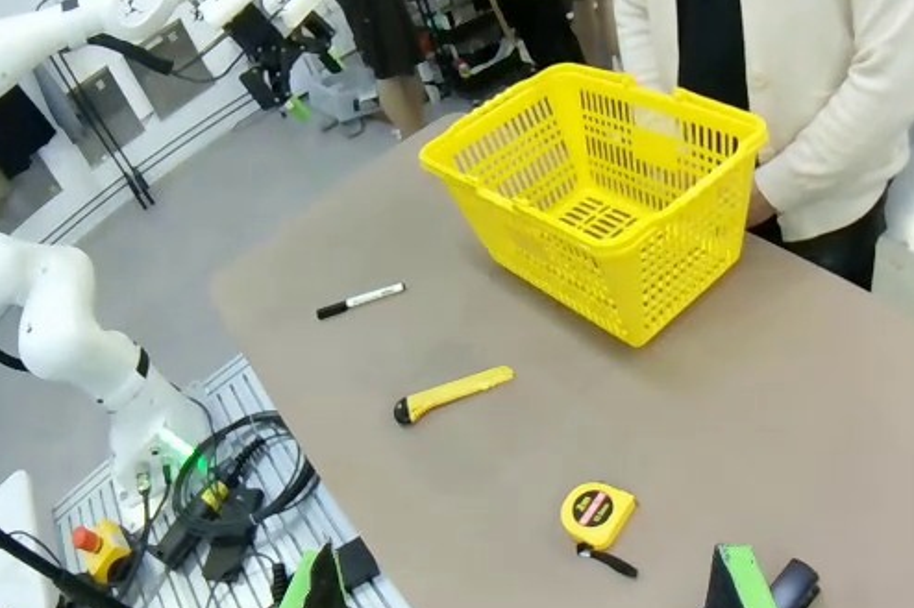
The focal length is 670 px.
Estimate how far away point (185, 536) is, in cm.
89.2
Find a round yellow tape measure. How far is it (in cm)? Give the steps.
Location: (598, 510)
Opposite edges: (597, 482), (599, 560)
Size in pixels = √((599 - 597)² + (560 - 482)²) = 78 px
Real size ≈ 7.4 cm
Distance from the camera = focal length · real size / size in pixels = 670 · 7.4 / 78 = 63.6 cm
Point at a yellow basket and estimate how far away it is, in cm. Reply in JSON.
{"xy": [602, 187], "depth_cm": 93.1}
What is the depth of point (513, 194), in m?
0.888
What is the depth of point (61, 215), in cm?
361.1
